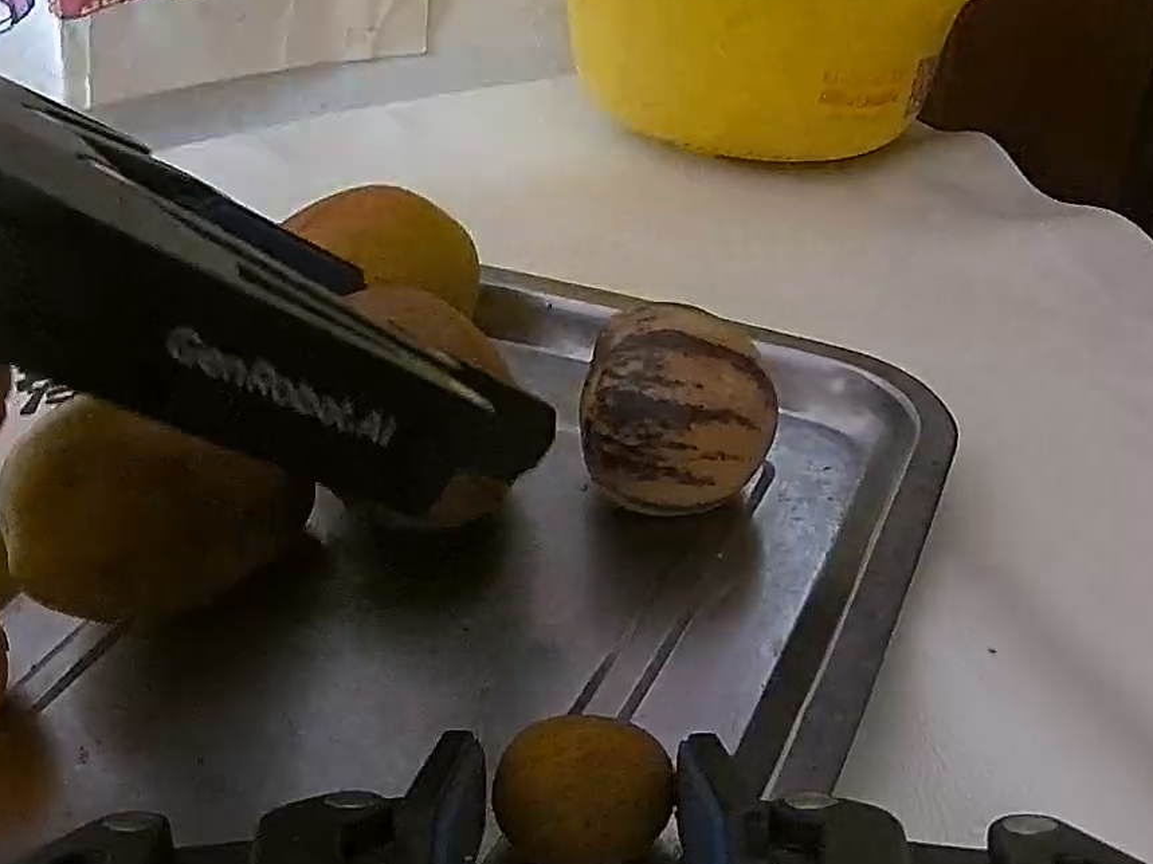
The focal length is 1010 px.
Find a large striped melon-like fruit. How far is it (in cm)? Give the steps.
Position in the image: (675, 392)
Opposite edges: (679, 305), (679, 514)
Size in the image = 514 - 305 = 209 px
True size ≈ 4.6 cm
Distance from the camera = focal length × true size / size in the image = 1010 × 4.6 / 209 = 22.2 cm
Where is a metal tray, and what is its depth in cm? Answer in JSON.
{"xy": [742, 623], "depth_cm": 21.2}
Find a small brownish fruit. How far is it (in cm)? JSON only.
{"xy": [579, 785], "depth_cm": 13.4}
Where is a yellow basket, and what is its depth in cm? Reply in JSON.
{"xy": [803, 71], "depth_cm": 36.9}
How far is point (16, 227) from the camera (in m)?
0.091
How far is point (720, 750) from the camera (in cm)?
12.7
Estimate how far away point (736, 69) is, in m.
0.372
